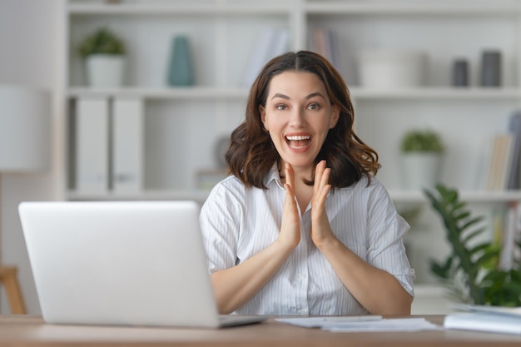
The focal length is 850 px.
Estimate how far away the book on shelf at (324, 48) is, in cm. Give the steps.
Edge pixels: (314, 29), (338, 70)
True size: about 22.9 cm
Size in the image = sqrt((338 - 314)^2 + (70 - 29)^2) = 48 px
Depth = focal length * true size / size in the image = 850 * 22.9 / 48 = 405.5 cm
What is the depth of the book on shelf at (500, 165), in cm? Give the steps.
Edge pixels: (503, 133), (493, 190)
True size: about 28.1 cm
Size in the image = sqrt((503 - 493)^2 + (190 - 133)^2) = 58 px
Depth = focal length * true size / size in the image = 850 * 28.1 / 58 = 411.8 cm
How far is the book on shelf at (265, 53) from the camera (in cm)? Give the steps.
Edge pixels: (242, 80), (289, 34)
True size: about 31.1 cm
Size in the image = sqrt((289 - 242)^2 + (80 - 34)^2) = 66 px
Depth = focal length * true size / size in the image = 850 * 31.1 / 66 = 400.5 cm
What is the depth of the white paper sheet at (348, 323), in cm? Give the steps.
Edge pixels: (287, 323), (437, 324)
True size: about 25.1 cm
Size in the image = sqrt((437 - 287)^2 + (324 - 323)^2) = 150 px
Depth = focal length * true size / size in the image = 850 * 25.1 / 150 = 142.2 cm
